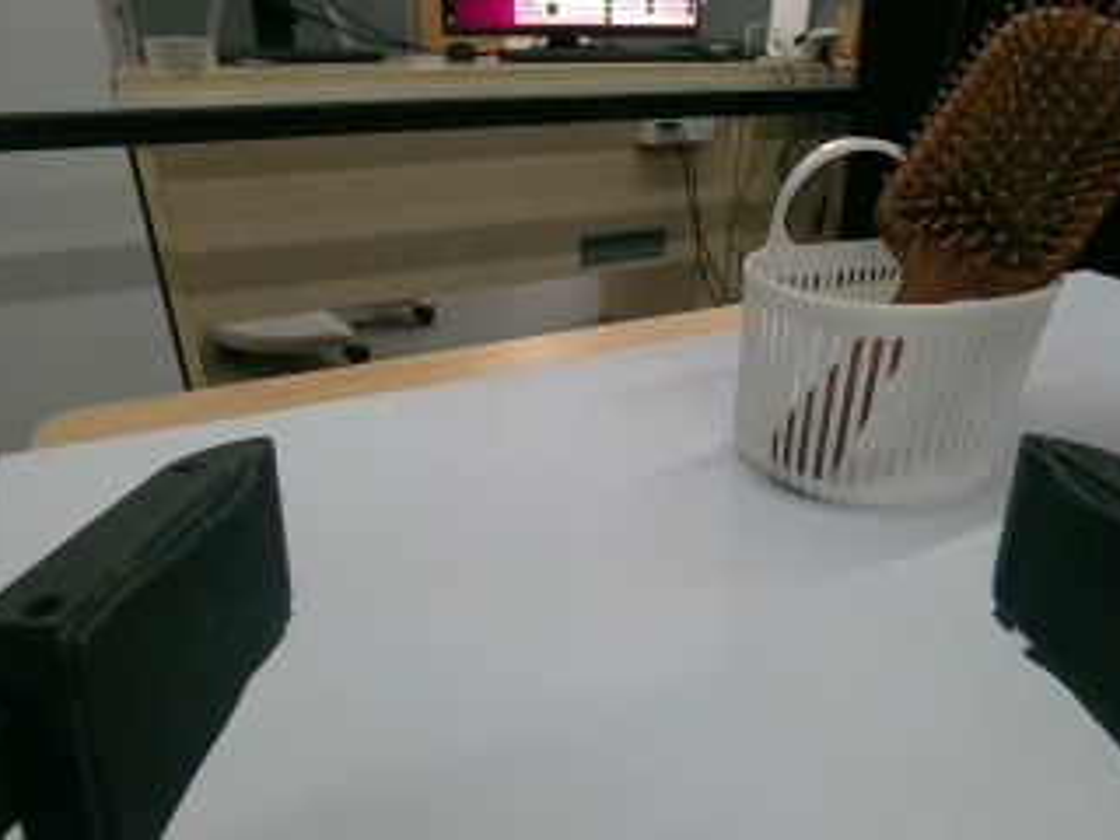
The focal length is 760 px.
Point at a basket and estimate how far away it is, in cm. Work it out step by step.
Location: (880, 386)
Opposite edges: (745, 285), (1022, 373)
Apparent size = sqrt((1022 - 745)**2 + (373 - 285)**2) = 291 px
Actual size ~ 12.0 cm
Depth = focal length * actual size / apparent size = 760 * 12.0 / 291 = 31.3 cm
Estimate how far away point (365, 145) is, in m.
1.33
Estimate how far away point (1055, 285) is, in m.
0.31
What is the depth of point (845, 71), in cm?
152.7
